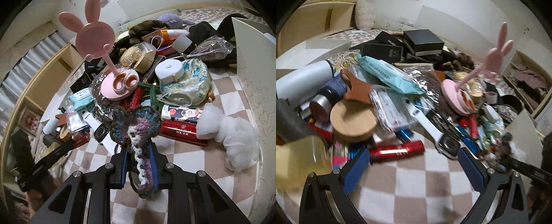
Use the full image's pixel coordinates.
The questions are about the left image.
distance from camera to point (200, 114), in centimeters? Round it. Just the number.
12
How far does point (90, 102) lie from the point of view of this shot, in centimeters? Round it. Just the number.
27
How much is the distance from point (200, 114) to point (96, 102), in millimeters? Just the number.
236
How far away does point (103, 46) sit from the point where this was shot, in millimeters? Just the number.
136
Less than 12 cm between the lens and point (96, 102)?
No
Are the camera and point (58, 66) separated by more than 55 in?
No
